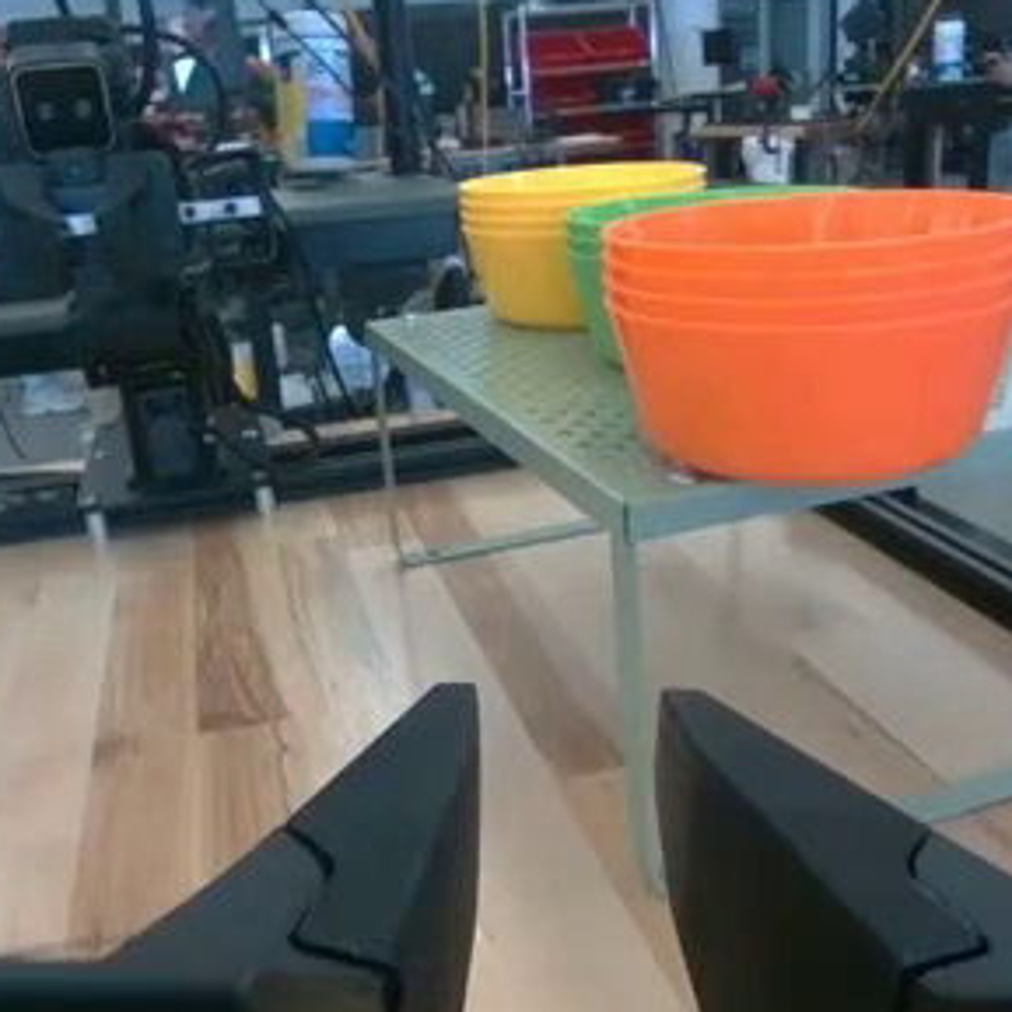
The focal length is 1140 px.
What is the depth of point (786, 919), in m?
0.074
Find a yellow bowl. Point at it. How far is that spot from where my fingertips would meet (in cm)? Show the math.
Where the fingertips would meet: at (579, 730), depth ≈ 10.9 cm
Yellow bowl: at (520, 264), depth ≈ 52.8 cm
Ahead = object depth - fingertip depth = 52.8 - 10.9 = 41.9 cm
Right of the fingertips ≈ 1.3 cm
Down from the fingertips ≈ -14.5 cm
Total distance = sqrt(ahead^2 + right^2 + down^2) = sqrt(41.9^2 + 1.3^2 + (-14.5)^2) = 44.4 cm
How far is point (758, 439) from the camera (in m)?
0.303
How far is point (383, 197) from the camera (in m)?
1.242
